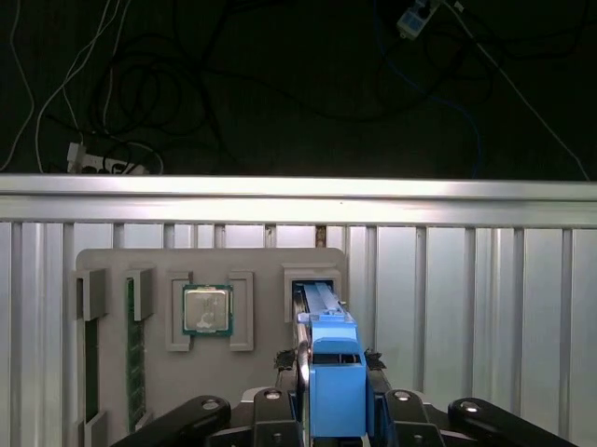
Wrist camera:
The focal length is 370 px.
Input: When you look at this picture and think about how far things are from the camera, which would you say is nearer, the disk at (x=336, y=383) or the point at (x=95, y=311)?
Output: disk at (x=336, y=383)
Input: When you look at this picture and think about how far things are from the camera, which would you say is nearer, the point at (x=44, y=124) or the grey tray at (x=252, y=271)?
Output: grey tray at (x=252, y=271)
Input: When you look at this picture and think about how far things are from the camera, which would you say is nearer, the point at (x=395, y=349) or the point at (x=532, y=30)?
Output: point at (x=395, y=349)
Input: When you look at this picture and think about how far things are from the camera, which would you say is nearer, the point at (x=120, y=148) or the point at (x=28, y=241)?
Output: point at (x=28, y=241)
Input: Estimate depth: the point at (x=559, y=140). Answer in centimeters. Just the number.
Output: 113.7
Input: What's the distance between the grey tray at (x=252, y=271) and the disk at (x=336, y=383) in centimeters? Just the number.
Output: 15.7
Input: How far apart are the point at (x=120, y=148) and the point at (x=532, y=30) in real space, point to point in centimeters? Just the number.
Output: 131.0
